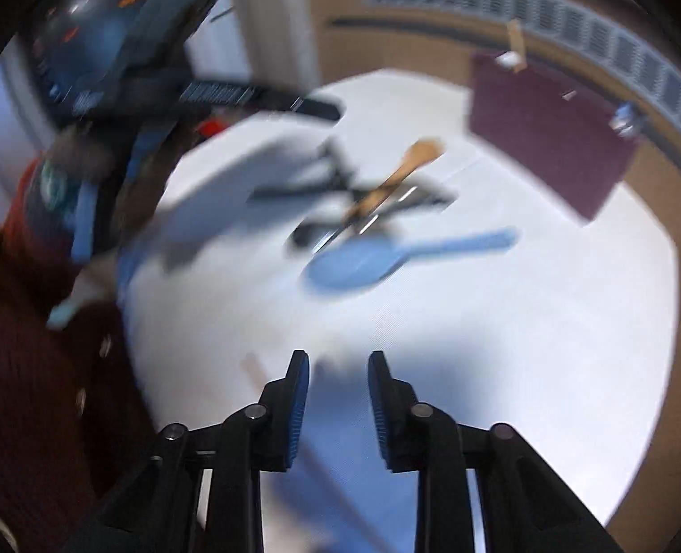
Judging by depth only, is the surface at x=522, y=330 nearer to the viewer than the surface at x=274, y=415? No.
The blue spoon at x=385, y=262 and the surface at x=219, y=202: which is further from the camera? surface at x=219, y=202
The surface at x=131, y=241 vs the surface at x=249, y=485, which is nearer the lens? surface at x=249, y=485
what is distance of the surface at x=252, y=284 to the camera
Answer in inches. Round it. 7
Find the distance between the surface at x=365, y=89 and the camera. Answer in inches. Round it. 14
